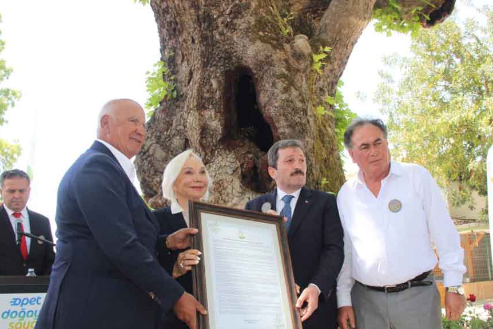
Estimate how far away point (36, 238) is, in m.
3.800
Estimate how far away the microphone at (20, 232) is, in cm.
487.7
